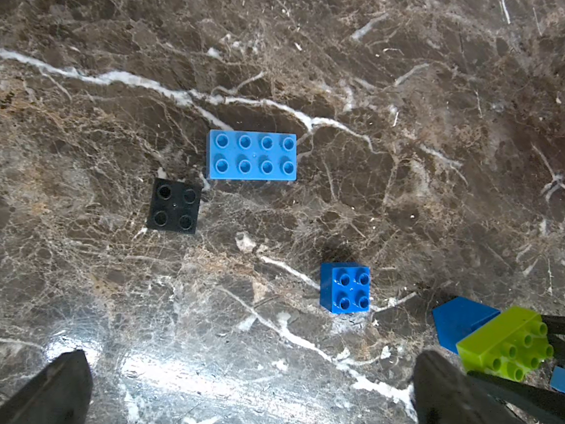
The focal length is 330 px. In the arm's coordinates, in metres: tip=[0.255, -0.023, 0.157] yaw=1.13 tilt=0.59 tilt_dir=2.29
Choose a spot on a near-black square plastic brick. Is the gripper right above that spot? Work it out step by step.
Near-black square plastic brick: at (174, 202)
Where the gripper would land: (193, 269)
Error right in the image ~ -0.016 m
Error up in the image ~ 0.045 m
Image right, in the arm's axes = (cos(yaw), sin(yaw)) = (cos(1.13), sin(1.13)) = (0.427, 0.904)
Image up, in the arm's axes = (-sin(yaw), cos(yaw)) = (-0.904, 0.427)
Move = error right * image right + error up * image up = -0.016 * (0.427, 0.904) + 0.045 * (-0.904, 0.427) = (-0.048, 0.005) m
New position = tip + move = (0.255, -0.023) + (-0.048, 0.005) = (0.207, -0.018) m
Distance to move = sqrt((-0.048)**2 + 0.005**2) = 0.048 m
Lined up (within 0.02 m)? 0.048 >= 0.02, so no
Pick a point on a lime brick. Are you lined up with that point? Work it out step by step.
Lime brick: at (507, 349)
Where the gripper would land: (193, 269)
Error right in the image ~ 0.210 m
Error up in the image ~ -0.051 m
Image right, in the arm's axes = (cos(yaw), sin(yaw)) = (cos(1.13), sin(1.13)) = (0.427, 0.904)
Image up, in the arm's axes = (-sin(yaw), cos(yaw)) = (-0.904, 0.427)
Move = error right * image right + error up * image up = 0.210 * (0.427, 0.904) + (-0.051) * (-0.904, 0.427) = (0.136, 0.168) m
New position = tip + move = (0.255, -0.023) + (0.136, 0.168) = (0.391, 0.145) m
Distance to move = sqrt(0.136**2 + 0.168**2) = 0.216 m
Lined up (within 0.02 m)? 0.216 >= 0.02, so no
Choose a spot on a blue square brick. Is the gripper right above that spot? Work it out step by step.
Blue square brick: at (461, 316)
Where the gripper would land: (193, 269)
Error right in the image ~ 0.217 m
Error up in the image ~ -0.043 m
Image right, in the arm's axes = (cos(yaw), sin(yaw)) = (cos(1.13), sin(1.13)) = (0.427, 0.904)
Image up, in the arm's axes = (-sin(yaw), cos(yaw)) = (-0.904, 0.427)
Move = error right * image right + error up * image up = 0.217 * (0.427, 0.904) + (-0.043) * (-0.904, 0.427) = (0.132, 0.178) m
New position = tip + move = (0.255, -0.023) + (0.132, 0.178) = (0.387, 0.155) m
Distance to move = sqrt(0.132**2 + 0.178**2) = 0.222 m
Lined up (within 0.02 m)? 0.222 >= 0.02, so no
